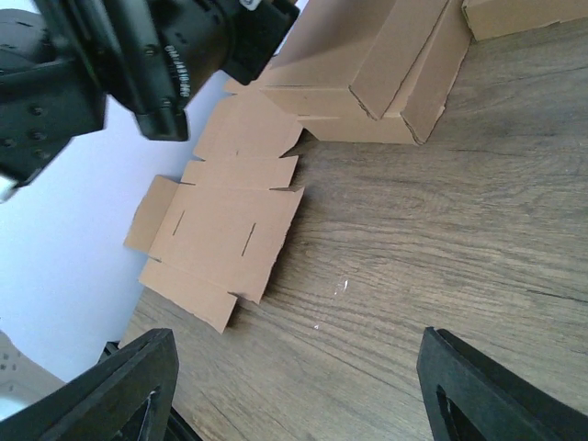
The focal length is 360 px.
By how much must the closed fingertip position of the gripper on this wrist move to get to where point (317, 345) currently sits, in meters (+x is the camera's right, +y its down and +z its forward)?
(0.028, 0.115, 0.332)

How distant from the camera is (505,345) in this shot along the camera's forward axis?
0.992 ft

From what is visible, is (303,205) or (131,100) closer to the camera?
(131,100)

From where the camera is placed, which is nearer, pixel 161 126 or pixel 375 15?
pixel 161 126

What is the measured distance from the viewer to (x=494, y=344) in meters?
0.31

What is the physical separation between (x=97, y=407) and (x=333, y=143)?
1.702ft

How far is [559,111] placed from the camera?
1.145 feet

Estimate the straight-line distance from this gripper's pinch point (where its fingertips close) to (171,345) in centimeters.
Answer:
3.4

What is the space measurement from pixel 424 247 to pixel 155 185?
642 millimetres

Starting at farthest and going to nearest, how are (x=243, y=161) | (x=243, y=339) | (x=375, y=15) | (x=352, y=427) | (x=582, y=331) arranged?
(x=243, y=161) > (x=243, y=339) > (x=375, y=15) > (x=352, y=427) > (x=582, y=331)

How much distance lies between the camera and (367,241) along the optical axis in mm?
439

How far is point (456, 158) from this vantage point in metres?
0.40

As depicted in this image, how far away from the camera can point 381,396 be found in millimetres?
354

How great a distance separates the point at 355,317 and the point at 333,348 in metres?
0.04

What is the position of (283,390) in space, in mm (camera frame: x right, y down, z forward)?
(-11, 207, 433)

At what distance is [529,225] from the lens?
327 mm

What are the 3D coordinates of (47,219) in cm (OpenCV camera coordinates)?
(-48.1, -0.3, 69.7)

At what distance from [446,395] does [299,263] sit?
16.36 inches

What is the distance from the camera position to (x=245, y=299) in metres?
0.54

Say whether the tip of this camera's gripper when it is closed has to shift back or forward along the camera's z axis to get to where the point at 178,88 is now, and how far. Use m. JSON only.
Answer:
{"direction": "forward", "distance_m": 0.100}

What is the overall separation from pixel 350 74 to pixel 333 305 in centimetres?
26.5

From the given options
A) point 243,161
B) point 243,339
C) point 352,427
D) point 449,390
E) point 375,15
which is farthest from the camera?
point 243,161

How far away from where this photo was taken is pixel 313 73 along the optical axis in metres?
0.43

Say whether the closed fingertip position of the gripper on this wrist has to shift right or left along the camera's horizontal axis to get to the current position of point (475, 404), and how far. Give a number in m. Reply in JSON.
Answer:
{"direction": "right", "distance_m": 0.036}

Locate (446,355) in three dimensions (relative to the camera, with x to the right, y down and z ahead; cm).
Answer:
(3.6, 3.1, 8.3)

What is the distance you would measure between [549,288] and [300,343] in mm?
270

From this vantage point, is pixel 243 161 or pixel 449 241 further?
pixel 243 161
